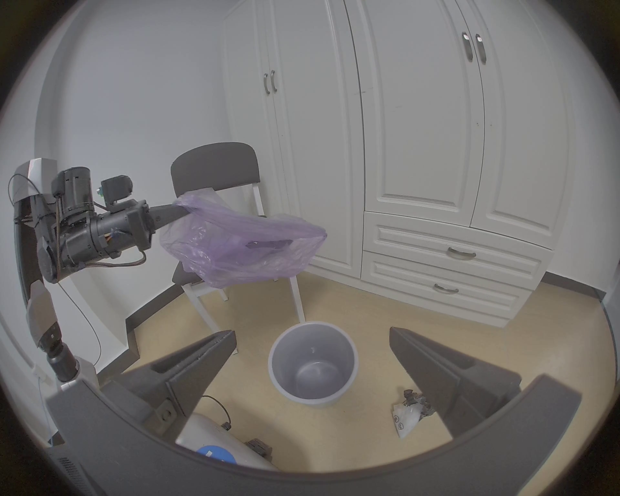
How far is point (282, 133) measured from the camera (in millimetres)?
673

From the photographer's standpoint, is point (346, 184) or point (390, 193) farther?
point (346, 184)

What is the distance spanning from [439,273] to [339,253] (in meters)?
0.47

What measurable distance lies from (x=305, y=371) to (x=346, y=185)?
73.3cm

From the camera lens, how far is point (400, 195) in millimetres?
543

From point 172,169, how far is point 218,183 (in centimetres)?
21.4

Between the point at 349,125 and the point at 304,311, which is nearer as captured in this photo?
the point at 349,125

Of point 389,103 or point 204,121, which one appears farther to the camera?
point 204,121

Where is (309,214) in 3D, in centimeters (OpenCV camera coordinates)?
(0.0, -16.8, 81.9)

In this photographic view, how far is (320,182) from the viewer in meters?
0.70

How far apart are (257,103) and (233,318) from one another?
1099 mm

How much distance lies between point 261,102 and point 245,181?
41.4 centimetres

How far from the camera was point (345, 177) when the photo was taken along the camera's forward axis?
625mm

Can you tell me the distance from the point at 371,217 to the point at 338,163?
0.25 meters

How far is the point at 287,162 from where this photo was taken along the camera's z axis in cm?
74.1

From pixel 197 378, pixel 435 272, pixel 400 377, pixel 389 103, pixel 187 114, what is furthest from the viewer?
pixel 187 114

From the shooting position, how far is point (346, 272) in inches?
34.16

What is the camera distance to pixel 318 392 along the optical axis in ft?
1.52

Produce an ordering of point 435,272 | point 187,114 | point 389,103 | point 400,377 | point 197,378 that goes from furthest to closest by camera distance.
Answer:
point 187,114
point 435,272
point 400,377
point 389,103
point 197,378

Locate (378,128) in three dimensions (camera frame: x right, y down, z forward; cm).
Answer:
(23.2, -40.5, 46.6)

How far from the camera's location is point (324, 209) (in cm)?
75.7

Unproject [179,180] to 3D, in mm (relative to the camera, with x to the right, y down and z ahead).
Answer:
(-549, -288, 561)

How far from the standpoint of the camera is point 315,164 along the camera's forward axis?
0.67 meters
